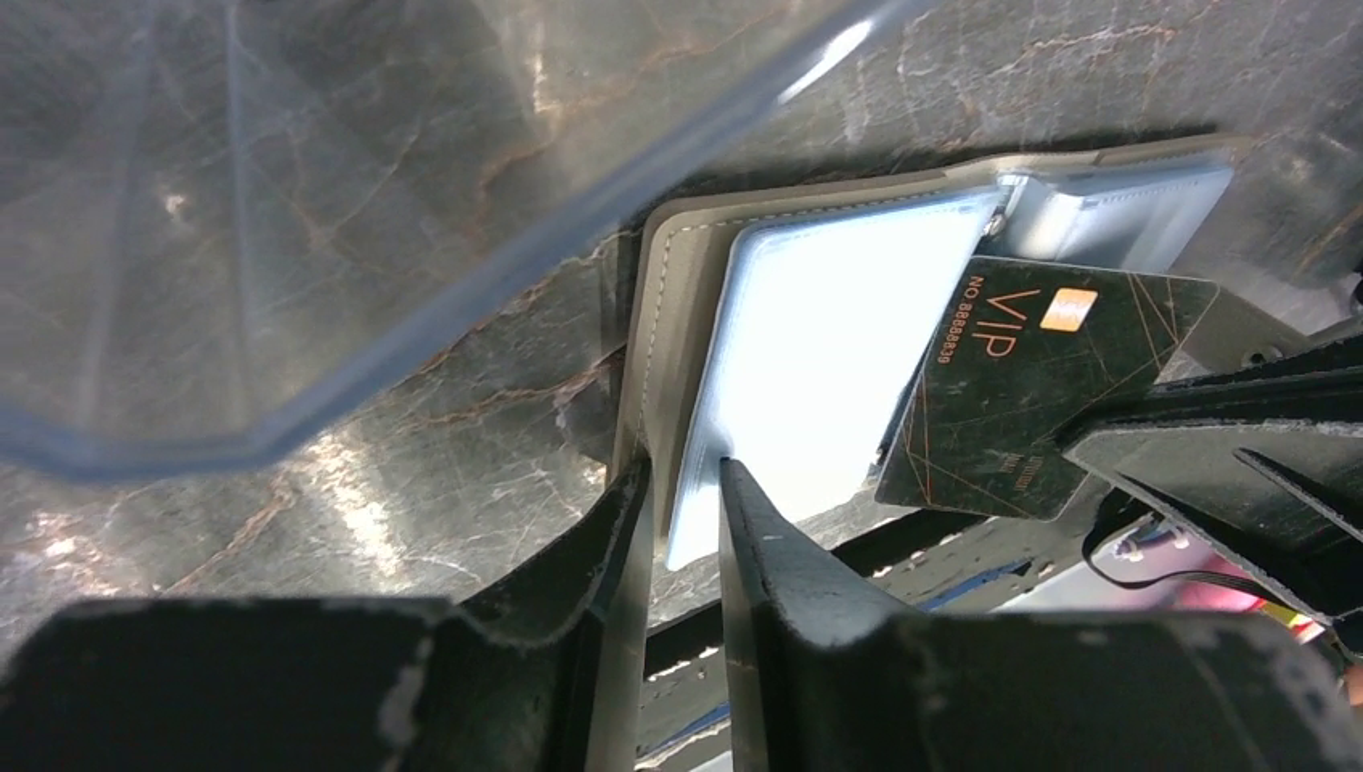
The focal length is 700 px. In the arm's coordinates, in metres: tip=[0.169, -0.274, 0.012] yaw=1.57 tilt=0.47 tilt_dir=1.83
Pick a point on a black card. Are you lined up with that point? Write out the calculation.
Black card: pixel (1058, 338)
Spot straight below the gripper: (668, 451)
Gap right in the picture ≈ 0.089 m
Gap up in the picture ≈ 0.016 m
Picture right, in the arm's axes = (cos(yaw), sin(yaw)) = (cos(1.57), sin(1.57)) = (0.001, 1.000)
Picture up, in the arm's axes = (-sin(yaw), cos(yaw)) = (-1.000, 0.001)
Move = gap right × picture right + gap up × picture up = 0.089 × (0.001, 1.000) + 0.016 × (-1.000, 0.001) = (-0.016, 0.089) m
Goal = tip + move = (0.169, -0.274) + (-0.016, 0.089) = (0.153, -0.185) m
Distance to move = √((-0.016)² + 0.089²) = 0.090 m
Lined up (within 0.02 m)? 0.090 ≥ 0.02, so no
